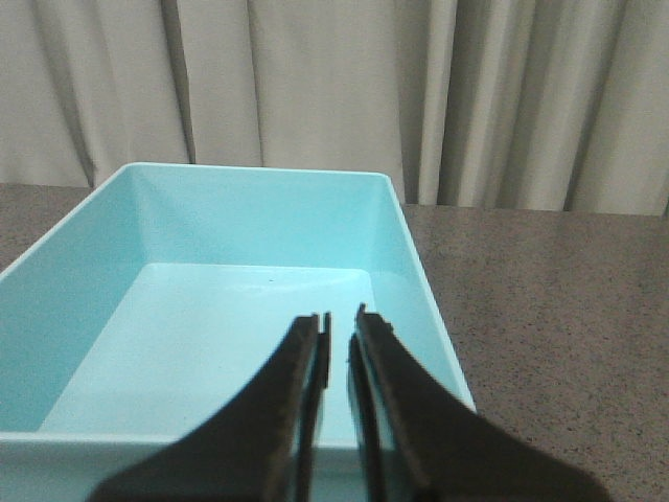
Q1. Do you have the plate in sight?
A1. No

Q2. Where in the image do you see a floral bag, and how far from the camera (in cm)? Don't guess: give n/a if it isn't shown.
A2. n/a

